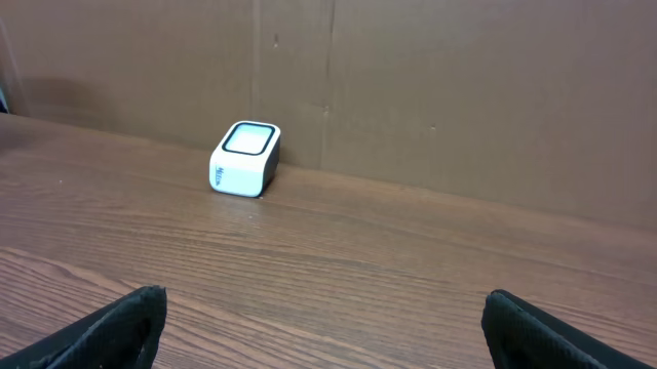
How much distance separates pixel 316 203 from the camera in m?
0.529

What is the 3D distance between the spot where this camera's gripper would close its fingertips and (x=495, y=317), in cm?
4.6

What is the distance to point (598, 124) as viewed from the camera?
0.504 m

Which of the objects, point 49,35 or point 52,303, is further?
point 49,35

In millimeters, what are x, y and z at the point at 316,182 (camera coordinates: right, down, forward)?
(-16, 0, 601)

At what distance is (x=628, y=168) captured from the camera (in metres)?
0.516

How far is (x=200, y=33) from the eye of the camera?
0.612m

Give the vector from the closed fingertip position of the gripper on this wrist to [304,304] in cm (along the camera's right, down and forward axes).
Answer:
(-2.1, 8.8, 24.1)

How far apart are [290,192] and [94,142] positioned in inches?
17.58

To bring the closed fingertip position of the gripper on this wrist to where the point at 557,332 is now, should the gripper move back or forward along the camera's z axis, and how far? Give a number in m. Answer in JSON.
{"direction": "back", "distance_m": 0.028}

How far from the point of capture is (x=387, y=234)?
46.9cm

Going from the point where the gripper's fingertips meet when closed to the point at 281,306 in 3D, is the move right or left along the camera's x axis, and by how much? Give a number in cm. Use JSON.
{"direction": "left", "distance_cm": 4.3}

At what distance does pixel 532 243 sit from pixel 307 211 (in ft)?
1.081

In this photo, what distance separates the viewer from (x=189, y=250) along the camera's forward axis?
0.398m

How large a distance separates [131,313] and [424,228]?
1.497 feet

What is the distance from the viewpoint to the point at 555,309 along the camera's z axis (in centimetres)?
36.1

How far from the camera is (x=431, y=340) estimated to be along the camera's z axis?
30.9 centimetres

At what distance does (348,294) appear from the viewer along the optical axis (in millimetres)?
355

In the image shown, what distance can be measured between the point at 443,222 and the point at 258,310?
0.315 meters

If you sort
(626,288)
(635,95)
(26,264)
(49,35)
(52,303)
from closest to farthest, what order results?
(52,303), (26,264), (626,288), (635,95), (49,35)

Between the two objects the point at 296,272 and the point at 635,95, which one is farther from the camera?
the point at 635,95

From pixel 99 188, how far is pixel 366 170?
44.7 cm

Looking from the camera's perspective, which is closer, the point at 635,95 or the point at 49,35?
the point at 635,95

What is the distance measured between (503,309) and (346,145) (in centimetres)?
54.9

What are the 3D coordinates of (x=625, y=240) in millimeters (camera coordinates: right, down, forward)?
(463, 88, 509)

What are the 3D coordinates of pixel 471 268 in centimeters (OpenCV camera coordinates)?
(18.3, 10.6, 41.4)

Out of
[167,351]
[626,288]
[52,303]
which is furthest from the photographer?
[626,288]
